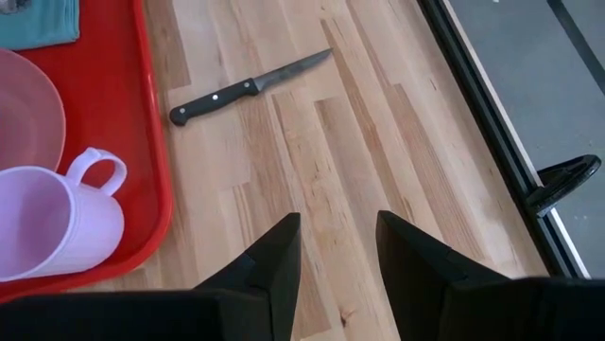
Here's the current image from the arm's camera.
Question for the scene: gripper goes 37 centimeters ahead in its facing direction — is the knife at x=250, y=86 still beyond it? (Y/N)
N
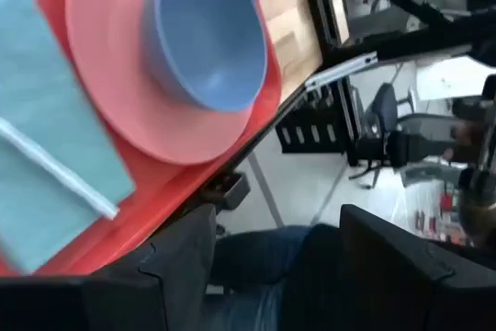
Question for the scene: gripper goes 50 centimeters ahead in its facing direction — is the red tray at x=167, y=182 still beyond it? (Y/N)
N
